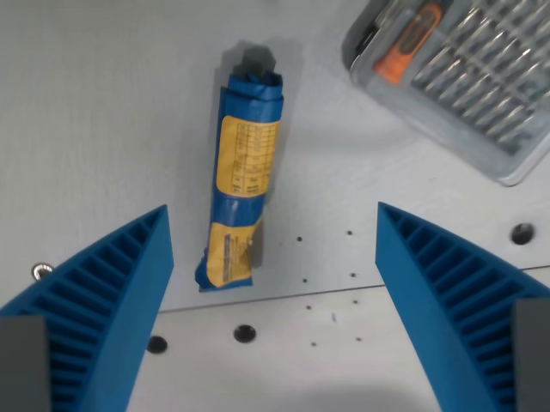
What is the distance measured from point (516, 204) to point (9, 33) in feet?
1.120

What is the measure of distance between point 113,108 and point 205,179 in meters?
0.073

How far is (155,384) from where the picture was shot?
428 mm

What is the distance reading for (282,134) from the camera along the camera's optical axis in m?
0.337

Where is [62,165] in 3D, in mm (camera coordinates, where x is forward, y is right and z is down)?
(342, -139, -34)

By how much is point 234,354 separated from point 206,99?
20.5 centimetres

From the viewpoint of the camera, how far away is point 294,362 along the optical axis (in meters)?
0.422

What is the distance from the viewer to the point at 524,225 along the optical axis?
371mm

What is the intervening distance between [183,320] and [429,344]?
30.4 cm

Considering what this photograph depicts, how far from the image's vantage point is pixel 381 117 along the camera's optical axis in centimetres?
33.4

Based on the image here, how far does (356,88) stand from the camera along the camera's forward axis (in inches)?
12.79

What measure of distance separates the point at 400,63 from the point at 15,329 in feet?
0.863

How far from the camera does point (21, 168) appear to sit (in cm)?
34.3

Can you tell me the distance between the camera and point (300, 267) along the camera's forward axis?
383 mm

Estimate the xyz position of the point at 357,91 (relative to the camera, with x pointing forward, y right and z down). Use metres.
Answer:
(0.326, 0.051, -0.079)

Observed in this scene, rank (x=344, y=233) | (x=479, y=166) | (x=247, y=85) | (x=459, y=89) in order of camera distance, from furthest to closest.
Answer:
(x=344, y=233), (x=479, y=166), (x=459, y=89), (x=247, y=85)

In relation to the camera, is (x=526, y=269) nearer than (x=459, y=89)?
No

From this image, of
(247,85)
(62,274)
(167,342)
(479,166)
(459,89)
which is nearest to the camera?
(62,274)

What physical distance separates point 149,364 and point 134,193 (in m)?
0.150

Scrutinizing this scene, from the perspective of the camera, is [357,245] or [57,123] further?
[357,245]

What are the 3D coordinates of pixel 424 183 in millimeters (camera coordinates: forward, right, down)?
(355, 101, -23)

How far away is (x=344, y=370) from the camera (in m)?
0.426

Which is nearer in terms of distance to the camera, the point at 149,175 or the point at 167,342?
the point at 149,175
